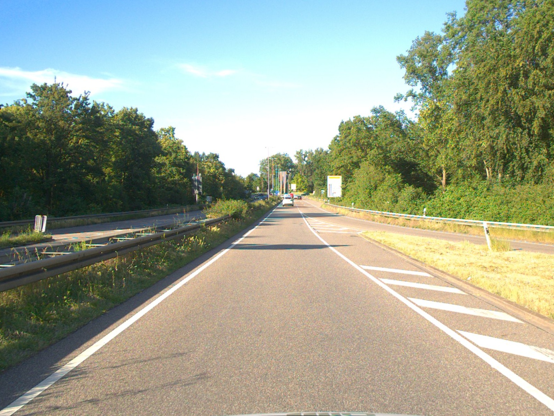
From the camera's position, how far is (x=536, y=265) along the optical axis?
16.1 metres

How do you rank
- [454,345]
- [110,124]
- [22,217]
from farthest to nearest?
[110,124]
[22,217]
[454,345]

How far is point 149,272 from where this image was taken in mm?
11924

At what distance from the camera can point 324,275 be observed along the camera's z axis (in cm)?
1232

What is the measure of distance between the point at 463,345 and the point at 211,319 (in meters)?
3.29

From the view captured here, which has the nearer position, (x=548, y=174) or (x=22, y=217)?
(x=548, y=174)

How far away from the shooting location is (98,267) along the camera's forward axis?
1106 cm

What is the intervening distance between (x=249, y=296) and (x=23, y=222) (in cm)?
3390

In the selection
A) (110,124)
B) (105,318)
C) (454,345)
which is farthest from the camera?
(110,124)

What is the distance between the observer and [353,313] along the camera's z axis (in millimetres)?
7919

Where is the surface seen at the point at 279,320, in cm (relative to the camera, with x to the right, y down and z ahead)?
(3, 144, 759)

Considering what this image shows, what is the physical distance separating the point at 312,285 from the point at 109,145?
194ft

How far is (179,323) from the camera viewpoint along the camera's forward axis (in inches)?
290

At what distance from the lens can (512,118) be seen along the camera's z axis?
138 ft

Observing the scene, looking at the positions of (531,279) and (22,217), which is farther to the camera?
(22,217)

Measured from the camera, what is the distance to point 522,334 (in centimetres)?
670

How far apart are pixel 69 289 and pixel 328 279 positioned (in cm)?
501

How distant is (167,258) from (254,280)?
4.32m

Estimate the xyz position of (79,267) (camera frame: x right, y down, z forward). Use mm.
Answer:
(-3406, 980, 9835)

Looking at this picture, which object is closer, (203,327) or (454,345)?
(454,345)

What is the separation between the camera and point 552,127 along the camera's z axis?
3632cm

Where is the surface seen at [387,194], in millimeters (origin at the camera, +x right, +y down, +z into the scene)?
(11769, -1373, 58809)

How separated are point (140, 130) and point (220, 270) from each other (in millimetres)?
63127
